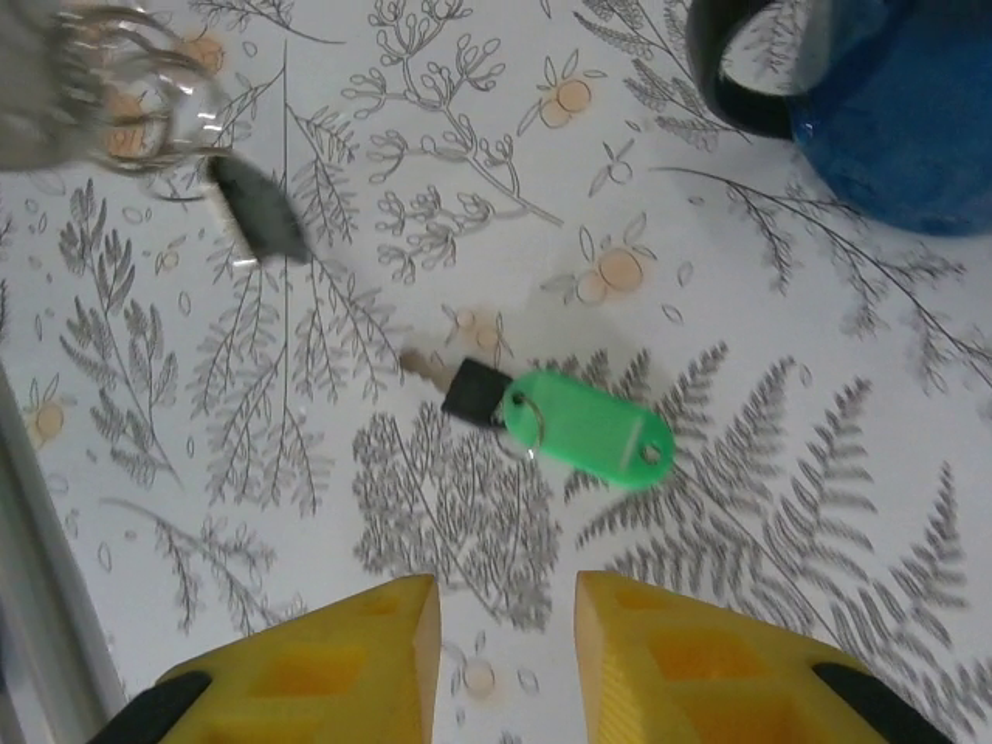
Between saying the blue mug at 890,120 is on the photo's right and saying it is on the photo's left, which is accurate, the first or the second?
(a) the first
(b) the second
(a) the first
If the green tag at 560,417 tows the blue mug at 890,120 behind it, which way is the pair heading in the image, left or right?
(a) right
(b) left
(b) left
